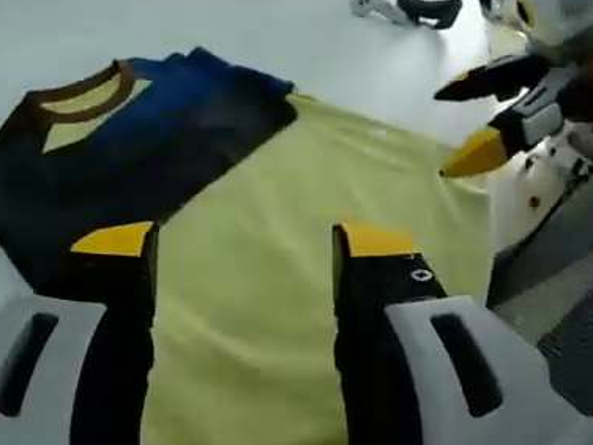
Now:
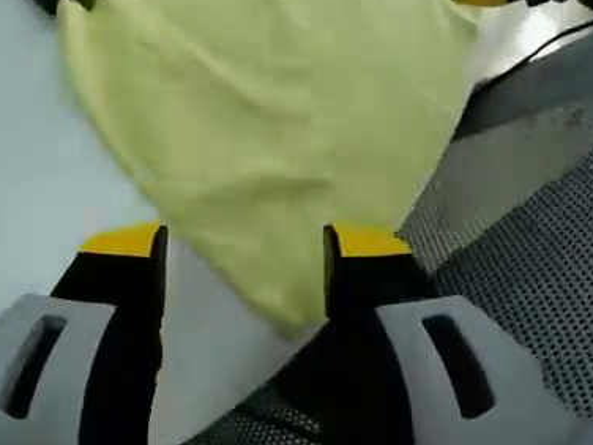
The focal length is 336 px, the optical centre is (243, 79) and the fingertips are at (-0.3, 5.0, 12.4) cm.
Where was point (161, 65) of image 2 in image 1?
[179, 356]
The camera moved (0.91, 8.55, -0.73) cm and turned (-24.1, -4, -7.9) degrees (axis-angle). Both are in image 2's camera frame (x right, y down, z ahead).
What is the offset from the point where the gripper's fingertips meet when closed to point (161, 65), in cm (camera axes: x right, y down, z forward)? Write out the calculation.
Same point in image 1: (179, 356)
Lens distortion: too large to triangulate
Depth by eye ≈ 19.2 cm
Right of the camera = (x - centre x) * depth / focal length = (161 - 243) * 19.2 / 336 = -4.7 cm
Down from the camera = (y - centre y) * depth / focal length = (65 - 79) * 19.2 / 336 = -0.8 cm
Offset = (right, down, depth) - fingertips = (-4.7, -0.8, 19.2) - (-0.3, 5.0, 12.4) = (-4.4, -5.8, 6.8) cm
Between the fingers? no
